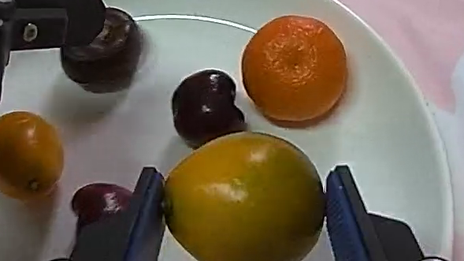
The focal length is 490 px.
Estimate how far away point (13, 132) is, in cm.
18.6
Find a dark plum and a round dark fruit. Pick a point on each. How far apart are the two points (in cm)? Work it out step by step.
Dark plum: pixel (206, 106), depth ≈ 20.2 cm
Round dark fruit: pixel (102, 56), depth ≈ 22.8 cm
Offset across the image ≈ 5.8 cm
Depth offset = 22.8 − 20.2 = 2.6 cm
Total distance = √(offset across the image² + depth offset²) = √(5.8² + 2.6²) = 6.4 cm
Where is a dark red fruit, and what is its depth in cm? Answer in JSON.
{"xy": [102, 199], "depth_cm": 17.8}
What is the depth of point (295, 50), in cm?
19.8
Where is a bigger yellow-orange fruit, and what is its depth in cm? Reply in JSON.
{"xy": [245, 205], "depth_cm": 10.6}
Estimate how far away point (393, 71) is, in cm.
19.9
